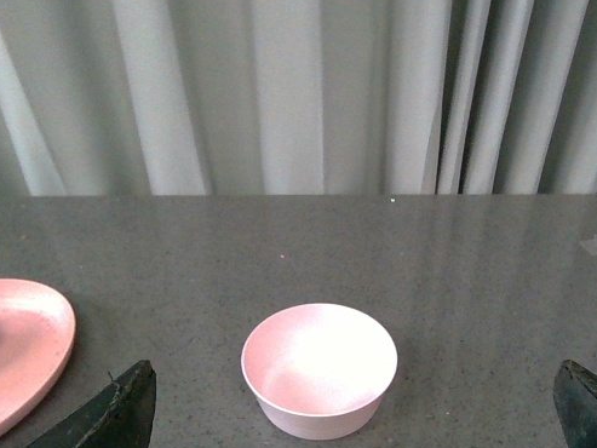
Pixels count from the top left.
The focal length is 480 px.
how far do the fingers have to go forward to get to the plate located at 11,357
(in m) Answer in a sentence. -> For the fingertips to be even with the plate located at 11,357, the arm must advance 0.25 metres.
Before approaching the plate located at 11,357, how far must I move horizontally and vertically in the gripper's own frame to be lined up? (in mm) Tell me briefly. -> Shift 282 millimetres to the left and 217 millimetres down.
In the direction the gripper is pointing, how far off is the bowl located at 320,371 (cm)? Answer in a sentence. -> For the fingertips to be even with the bowl located at 320,371, the arm must advance 25 centimetres.
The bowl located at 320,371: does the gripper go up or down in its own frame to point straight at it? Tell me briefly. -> It's down in the gripper's frame.
